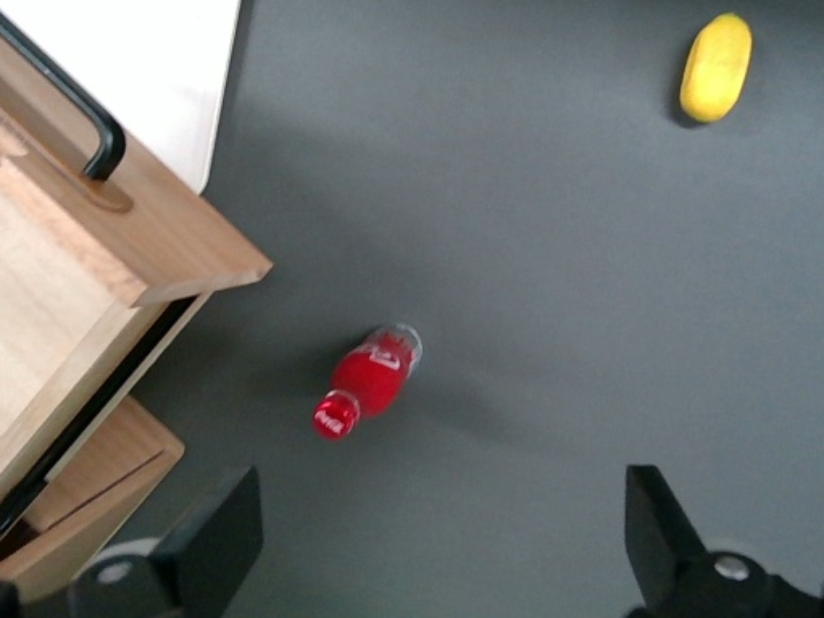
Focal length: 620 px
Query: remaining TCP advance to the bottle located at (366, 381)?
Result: About 0.305m.
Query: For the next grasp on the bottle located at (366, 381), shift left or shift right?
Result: Left.
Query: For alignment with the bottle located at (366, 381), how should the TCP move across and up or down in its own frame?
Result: Left by 0.073m, down by 0.074m.
